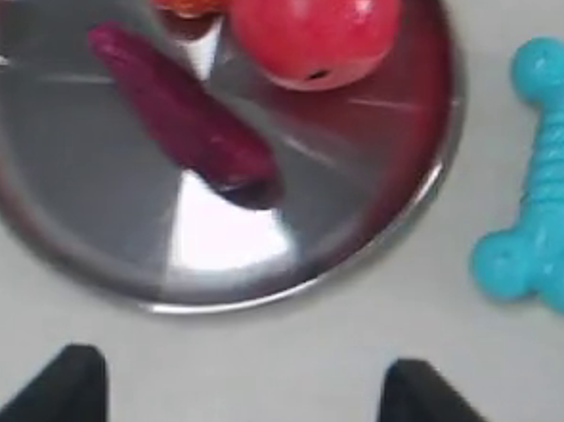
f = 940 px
Taking depth into account, the spot at pixel x=406, y=254 and the spot at pixel x=109, y=239 are 6 inches apart.
The range from the camera to the spot at pixel x=450, y=44 is 19 inches.
From where the picture was taken, the spot at pixel x=412, y=396 is about 4 inches away.
